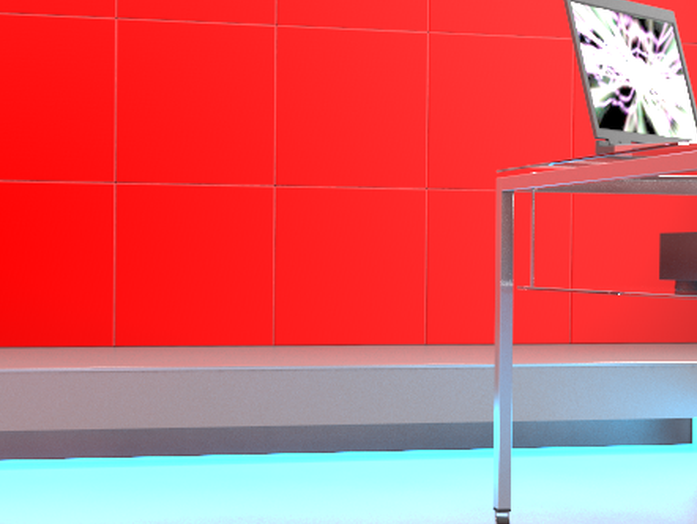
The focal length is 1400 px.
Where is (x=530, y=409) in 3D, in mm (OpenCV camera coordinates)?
(479, 390, 3740)

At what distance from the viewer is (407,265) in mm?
4484

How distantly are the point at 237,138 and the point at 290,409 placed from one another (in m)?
1.10

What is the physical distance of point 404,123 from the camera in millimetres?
4479

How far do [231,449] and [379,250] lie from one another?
101cm

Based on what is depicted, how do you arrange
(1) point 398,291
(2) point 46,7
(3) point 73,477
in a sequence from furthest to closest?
(1) point 398,291 > (2) point 46,7 > (3) point 73,477

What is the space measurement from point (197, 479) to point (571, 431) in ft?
3.95

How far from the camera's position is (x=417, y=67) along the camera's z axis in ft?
14.7

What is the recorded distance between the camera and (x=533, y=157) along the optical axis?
4605 mm

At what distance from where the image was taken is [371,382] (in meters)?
3.62

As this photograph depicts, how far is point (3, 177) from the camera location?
4124 millimetres

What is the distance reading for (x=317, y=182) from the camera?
14.4 feet

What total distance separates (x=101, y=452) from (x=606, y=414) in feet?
4.42

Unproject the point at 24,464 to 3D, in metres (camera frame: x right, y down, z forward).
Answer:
(-0.82, 0.51, 3.47)

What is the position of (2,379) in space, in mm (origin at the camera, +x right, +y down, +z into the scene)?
(-841, 286, 3347)

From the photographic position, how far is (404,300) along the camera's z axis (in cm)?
448

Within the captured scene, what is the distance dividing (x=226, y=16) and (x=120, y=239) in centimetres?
76

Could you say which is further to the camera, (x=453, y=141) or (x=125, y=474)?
(x=453, y=141)

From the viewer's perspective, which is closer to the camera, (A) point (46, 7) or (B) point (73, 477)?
(B) point (73, 477)

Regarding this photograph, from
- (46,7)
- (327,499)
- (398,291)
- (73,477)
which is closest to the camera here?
(327,499)

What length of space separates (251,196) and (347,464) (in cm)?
109

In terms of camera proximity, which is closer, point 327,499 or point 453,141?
point 327,499

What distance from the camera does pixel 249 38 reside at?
171 inches
